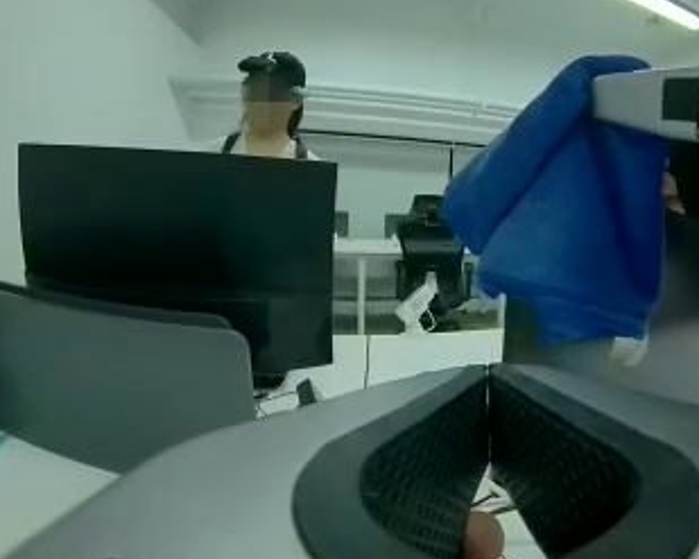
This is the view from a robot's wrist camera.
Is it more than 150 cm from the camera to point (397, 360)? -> no
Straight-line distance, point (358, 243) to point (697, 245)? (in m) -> Approximately 2.727 m.
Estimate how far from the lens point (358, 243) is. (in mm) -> Maybe 2931 mm.
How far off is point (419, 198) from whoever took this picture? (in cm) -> About 229.4 cm from the camera.
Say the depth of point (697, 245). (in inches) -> Somewhere near 9.2 in.
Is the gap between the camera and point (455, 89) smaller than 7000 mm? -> yes
